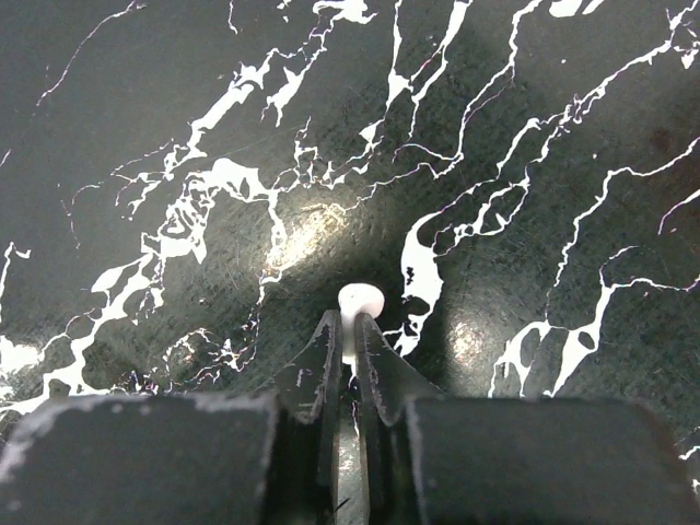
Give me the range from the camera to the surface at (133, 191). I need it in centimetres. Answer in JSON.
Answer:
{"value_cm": 17.4}
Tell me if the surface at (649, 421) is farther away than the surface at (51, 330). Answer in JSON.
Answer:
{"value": false}
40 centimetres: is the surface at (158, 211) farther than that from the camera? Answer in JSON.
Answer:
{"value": false}
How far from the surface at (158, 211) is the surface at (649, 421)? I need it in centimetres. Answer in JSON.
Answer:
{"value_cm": 17.7}
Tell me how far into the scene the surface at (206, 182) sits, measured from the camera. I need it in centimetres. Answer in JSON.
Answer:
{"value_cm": 17.0}
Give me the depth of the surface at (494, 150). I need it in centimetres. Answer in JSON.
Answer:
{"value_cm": 15.6}
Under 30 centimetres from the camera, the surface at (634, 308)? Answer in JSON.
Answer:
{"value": true}
